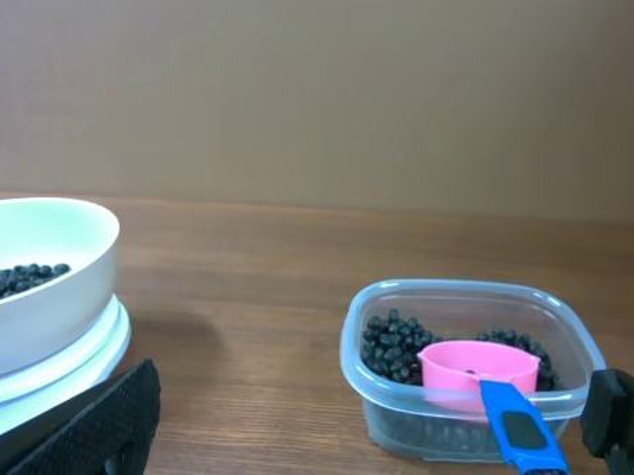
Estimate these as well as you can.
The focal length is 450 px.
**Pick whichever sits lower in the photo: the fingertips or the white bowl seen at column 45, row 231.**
the fingertips

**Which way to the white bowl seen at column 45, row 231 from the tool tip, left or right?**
left

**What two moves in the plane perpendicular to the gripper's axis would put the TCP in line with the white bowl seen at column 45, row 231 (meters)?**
0.276 meters to the left, 0.086 meters down

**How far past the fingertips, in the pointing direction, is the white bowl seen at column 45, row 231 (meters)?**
0.257 meters

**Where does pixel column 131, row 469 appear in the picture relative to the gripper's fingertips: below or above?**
below

